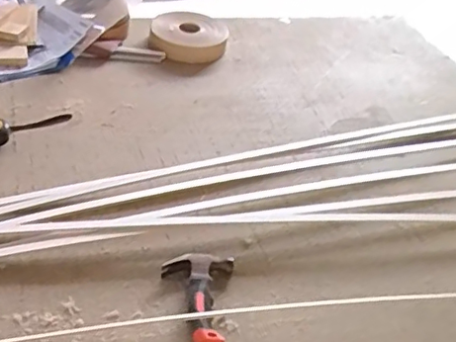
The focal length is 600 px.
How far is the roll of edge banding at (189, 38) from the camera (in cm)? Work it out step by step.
Opposite edges: (149, 30), (226, 45)
Real span ~ 19.1 cm
Apparent span = sqrt((226 - 149)**2 + (45 - 30)**2) = 78 px
Distance from the camera = focal length * real span / apparent span = 600 * 19.1 / 78 = 146.9 cm
